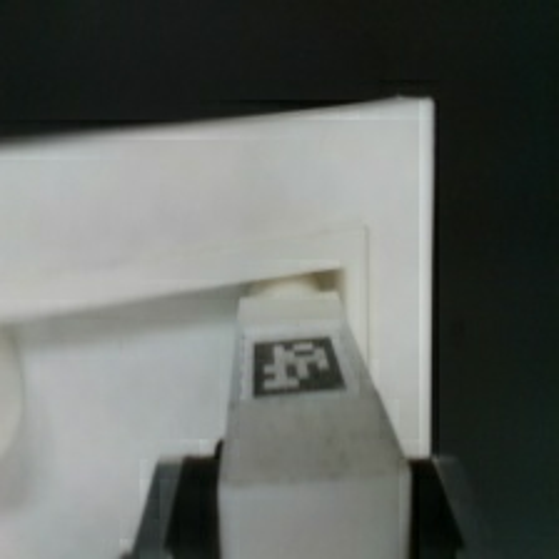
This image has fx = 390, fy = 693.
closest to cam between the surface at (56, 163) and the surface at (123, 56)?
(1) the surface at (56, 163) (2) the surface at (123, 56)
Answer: (1) the surface at (56, 163)
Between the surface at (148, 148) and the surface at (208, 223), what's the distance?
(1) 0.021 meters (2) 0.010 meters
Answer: (1) 0.021 meters
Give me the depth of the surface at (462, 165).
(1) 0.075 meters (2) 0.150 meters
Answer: (2) 0.150 meters
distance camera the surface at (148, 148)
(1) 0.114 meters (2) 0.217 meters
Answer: (1) 0.114 meters
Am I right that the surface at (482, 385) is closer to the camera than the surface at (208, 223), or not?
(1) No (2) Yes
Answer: (1) No
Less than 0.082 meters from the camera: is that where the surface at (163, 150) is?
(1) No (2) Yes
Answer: (1) No
